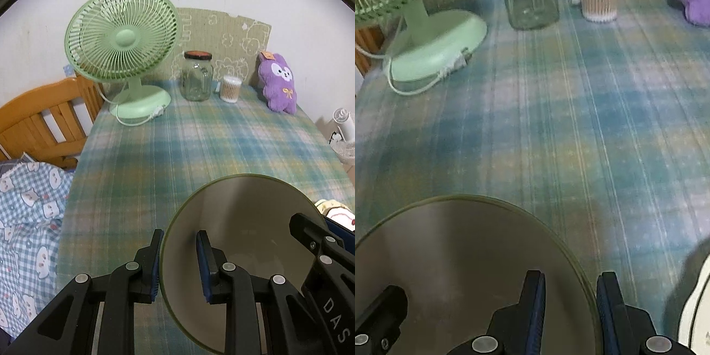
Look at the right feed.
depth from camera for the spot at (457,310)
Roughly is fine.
It's about 15 cm away.
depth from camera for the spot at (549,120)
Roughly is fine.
It's about 34 cm away.
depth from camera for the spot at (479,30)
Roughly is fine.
It's about 45 cm away.
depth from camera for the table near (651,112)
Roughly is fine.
It's about 32 cm away.
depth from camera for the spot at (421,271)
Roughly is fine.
It's about 15 cm away.
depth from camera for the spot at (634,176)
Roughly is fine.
It's about 28 cm away.
